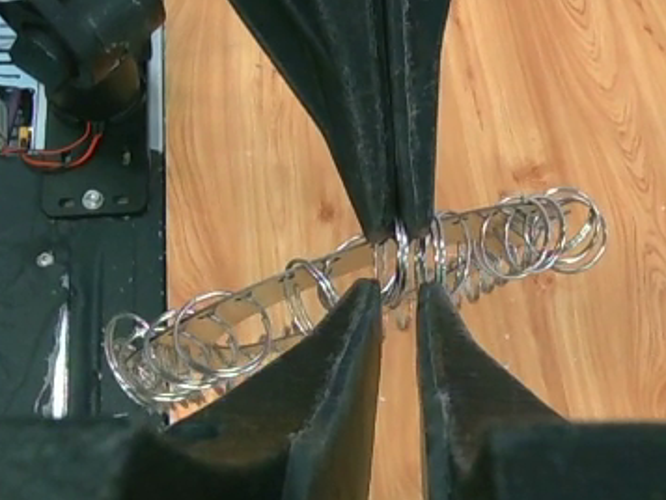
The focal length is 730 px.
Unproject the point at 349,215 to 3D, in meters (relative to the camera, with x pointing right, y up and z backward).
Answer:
(0.014, 0.027, -0.552)

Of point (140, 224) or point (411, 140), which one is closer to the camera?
point (411, 140)

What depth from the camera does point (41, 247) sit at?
0.52 m

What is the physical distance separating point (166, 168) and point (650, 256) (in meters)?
0.38

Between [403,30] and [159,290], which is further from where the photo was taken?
[159,290]

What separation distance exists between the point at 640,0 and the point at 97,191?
0.52m

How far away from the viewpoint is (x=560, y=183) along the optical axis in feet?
1.89

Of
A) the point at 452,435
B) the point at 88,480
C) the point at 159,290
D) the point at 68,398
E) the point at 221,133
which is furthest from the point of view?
the point at 221,133

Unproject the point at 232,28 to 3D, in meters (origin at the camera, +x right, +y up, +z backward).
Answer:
(-0.082, 0.183, -0.604)

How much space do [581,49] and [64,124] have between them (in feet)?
1.43

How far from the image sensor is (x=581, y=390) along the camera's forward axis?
0.52 m

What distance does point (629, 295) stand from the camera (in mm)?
546

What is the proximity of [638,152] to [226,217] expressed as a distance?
348mm

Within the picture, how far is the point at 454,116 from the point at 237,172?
0.18 metres

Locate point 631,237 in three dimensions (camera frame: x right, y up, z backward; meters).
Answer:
(0.242, 0.009, -0.565)

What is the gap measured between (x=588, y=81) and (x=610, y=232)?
0.479 ft

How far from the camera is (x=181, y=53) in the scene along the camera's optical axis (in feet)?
1.94

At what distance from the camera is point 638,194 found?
580 mm

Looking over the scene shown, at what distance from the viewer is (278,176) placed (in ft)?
1.83

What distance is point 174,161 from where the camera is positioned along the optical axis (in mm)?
557

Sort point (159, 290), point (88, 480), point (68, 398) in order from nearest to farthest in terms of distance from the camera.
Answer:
point (88, 480) → point (68, 398) → point (159, 290)

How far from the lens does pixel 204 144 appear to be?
0.56 meters

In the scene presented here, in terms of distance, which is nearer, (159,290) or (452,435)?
(452,435)
